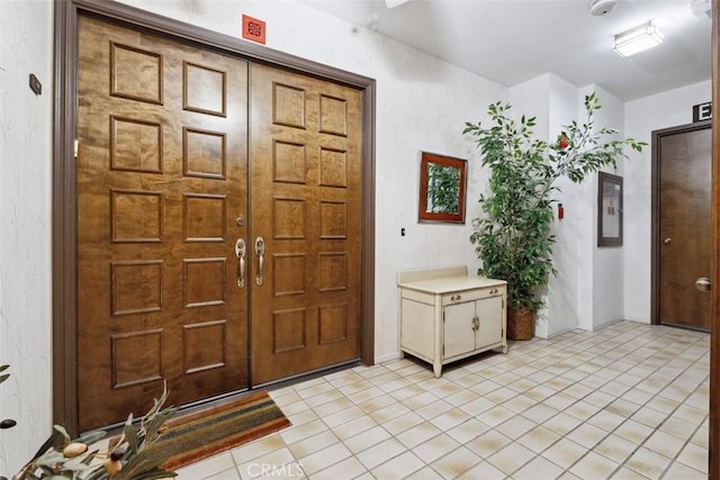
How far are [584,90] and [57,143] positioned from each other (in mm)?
4762

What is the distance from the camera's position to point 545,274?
10.8ft

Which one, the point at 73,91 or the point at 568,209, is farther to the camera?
the point at 568,209

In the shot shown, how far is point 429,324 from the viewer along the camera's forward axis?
2.58 meters

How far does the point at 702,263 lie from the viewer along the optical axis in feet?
12.0

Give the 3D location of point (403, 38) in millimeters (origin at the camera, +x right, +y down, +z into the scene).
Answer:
(369, -1718, 2795)

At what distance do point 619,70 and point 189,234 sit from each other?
4309 millimetres

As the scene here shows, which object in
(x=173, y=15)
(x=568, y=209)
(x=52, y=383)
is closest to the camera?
(x=52, y=383)

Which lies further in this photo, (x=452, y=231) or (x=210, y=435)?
(x=452, y=231)

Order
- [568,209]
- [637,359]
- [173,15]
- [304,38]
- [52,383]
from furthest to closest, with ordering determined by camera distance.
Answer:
[568,209], [637,359], [304,38], [173,15], [52,383]

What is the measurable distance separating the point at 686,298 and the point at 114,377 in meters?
5.50

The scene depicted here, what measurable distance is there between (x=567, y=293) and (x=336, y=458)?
319 cm

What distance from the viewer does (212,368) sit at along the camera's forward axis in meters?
2.13

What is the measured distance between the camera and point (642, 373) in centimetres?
258

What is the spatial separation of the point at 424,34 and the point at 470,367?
2798 mm

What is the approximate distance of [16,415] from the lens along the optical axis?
3.88ft

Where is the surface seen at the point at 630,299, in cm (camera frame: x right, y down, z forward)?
(346, 76, 419)

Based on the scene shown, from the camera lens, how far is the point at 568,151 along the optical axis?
3.25 metres

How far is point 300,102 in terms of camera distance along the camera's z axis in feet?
7.99

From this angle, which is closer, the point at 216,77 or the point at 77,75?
the point at 77,75

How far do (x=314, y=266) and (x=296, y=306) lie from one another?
0.32 metres

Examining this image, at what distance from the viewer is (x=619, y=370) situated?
104 inches

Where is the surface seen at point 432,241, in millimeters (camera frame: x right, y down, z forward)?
(688, 11, 3105)
